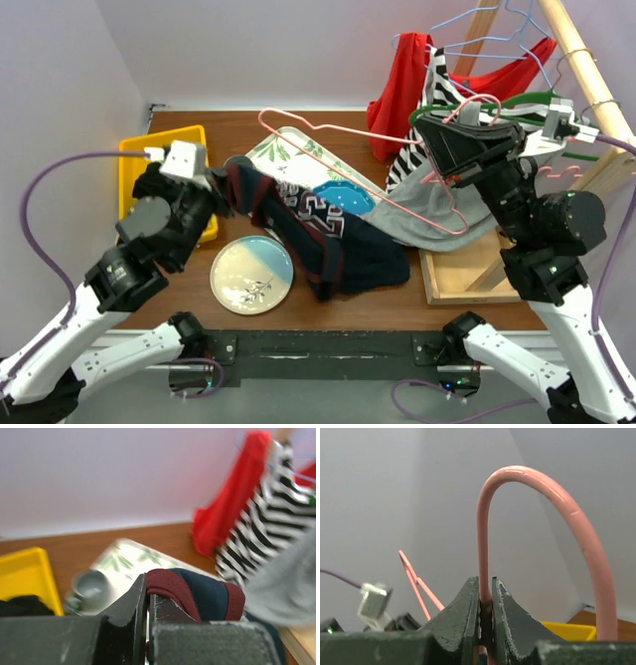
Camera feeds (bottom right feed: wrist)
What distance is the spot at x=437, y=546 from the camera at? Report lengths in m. 0.879 meters.
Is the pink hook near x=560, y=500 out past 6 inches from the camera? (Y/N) N.
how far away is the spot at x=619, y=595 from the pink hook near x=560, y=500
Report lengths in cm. 97.7 centimeters.
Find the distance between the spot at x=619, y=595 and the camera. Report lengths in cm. 93.2 centimeters.
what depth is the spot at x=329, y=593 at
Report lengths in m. 0.759 meters.
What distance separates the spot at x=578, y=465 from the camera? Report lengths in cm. 81.7 centimeters.
